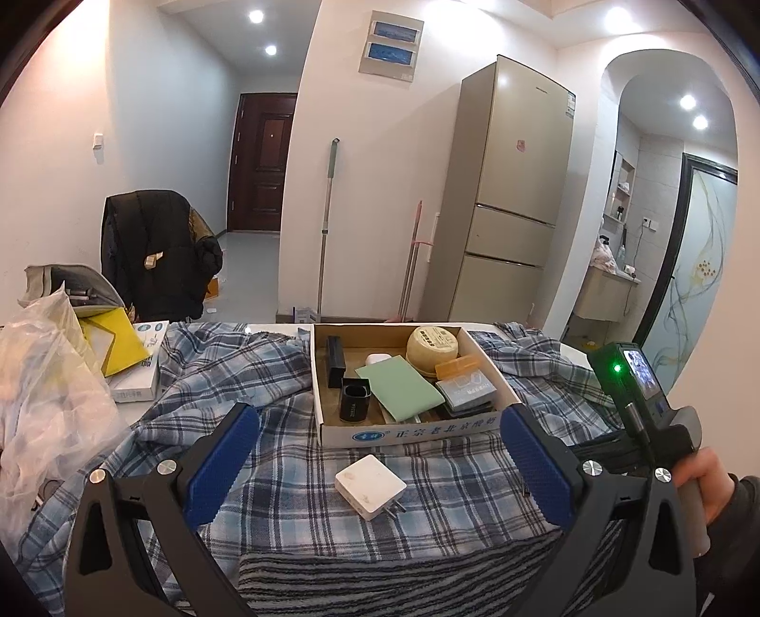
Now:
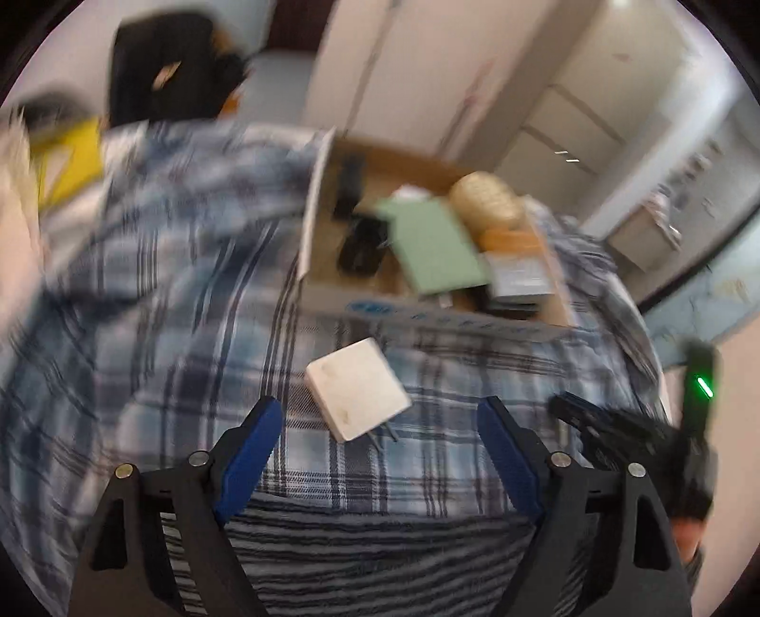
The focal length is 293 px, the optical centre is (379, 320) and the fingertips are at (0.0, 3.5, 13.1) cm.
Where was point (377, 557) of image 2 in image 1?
[411, 584]
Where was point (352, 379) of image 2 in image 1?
[366, 478]
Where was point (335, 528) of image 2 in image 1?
[375, 570]
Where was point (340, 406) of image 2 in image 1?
[361, 494]
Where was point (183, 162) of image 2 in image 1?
[212, 353]
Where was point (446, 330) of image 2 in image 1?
[423, 440]
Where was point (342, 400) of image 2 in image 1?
[362, 490]
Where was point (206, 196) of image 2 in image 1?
[239, 380]
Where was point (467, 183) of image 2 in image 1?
[415, 336]
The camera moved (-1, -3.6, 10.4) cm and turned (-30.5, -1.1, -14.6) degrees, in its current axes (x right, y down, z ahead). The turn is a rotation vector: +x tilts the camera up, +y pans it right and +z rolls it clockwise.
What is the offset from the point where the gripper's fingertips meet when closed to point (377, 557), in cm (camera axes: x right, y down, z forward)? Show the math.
Same point in image 1: (411, 584)
Lens distortion: too large to triangulate
Estimated depth ≈ 11.8 cm
Right of the camera ≈ -0.1 cm
Down from the camera ≈ 12.7 cm
From the fingertips = (right, down, depth) − fingertips = (-0.1, 12.7, 11.8) − (0.0, 3.5, 13.1) = (-0.1, 9.2, -1.3) cm
Would the fingertips close on that exact spot? no
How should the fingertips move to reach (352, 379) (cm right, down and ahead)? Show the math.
Same point in image 1: (366, 478)
Lens distortion: too large to triangulate
Estimated depth ≈ 16.2 cm
Right of the camera = (x − centre x) × depth ÷ focal length = (352 − 379) × 16.2 ÷ 293 = -1.5 cm
Down from the camera = (y − centre y) × depth ÷ focal length = (379 − 320) × 16.2 ÷ 293 = 3.3 cm
From the fingertips = (right, down, depth) − fingertips = (-1.5, 3.3, 16.2) − (0.0, 3.5, 13.1) = (-1.5, -0.2, 3.1) cm
Would the fingertips close on that exact spot? no
